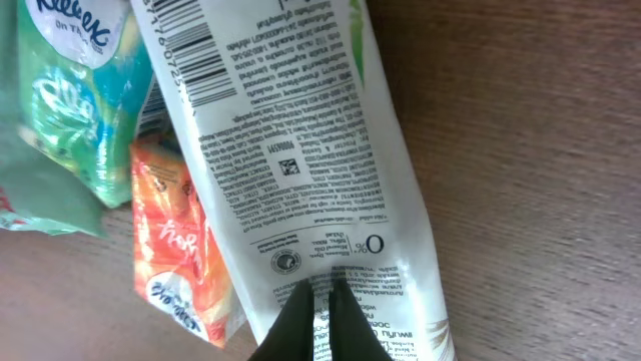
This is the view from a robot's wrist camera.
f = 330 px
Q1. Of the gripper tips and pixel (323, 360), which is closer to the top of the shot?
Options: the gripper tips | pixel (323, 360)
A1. the gripper tips

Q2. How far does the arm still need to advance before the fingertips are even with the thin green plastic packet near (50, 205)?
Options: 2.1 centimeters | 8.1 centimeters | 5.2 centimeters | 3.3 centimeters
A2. 5.2 centimeters

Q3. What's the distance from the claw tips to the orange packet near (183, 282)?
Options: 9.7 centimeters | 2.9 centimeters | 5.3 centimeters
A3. 5.3 centimeters

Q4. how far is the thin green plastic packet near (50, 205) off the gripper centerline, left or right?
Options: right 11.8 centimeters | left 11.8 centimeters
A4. left 11.8 centimeters

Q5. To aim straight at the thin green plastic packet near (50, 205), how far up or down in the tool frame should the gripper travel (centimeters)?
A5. up 0.2 centimeters

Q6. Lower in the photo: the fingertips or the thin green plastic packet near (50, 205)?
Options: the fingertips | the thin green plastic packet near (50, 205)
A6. the fingertips

